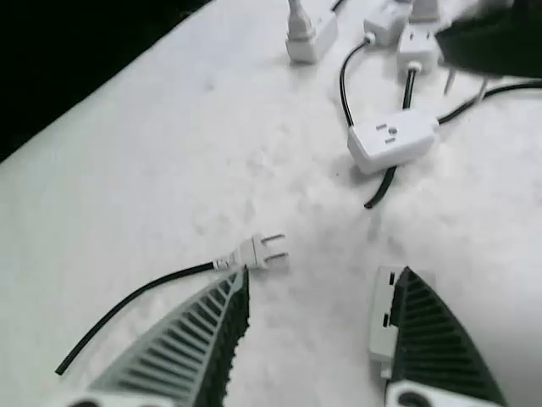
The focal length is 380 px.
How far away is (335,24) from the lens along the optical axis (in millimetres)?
316

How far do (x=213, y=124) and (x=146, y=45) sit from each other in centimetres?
21.8

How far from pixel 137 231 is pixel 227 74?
0.531 feet

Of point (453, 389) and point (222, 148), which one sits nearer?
point (453, 389)

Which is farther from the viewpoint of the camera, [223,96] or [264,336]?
[223,96]

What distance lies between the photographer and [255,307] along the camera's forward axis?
0.237 metres

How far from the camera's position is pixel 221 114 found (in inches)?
12.86

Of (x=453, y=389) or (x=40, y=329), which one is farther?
(x=40, y=329)

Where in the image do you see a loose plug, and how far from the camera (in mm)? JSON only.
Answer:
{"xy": [259, 252], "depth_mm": 249}

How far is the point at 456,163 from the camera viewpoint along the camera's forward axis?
240mm

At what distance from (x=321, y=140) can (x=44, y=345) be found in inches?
9.68

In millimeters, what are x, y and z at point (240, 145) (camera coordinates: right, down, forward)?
(-19, -42, 302)

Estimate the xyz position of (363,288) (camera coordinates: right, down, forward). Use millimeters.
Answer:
(58, 51, 222)

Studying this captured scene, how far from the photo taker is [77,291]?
11.27 inches

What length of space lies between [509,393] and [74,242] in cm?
30.3

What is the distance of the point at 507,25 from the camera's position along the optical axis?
92 mm

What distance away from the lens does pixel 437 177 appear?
239 mm

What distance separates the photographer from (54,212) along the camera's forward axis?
1.102ft
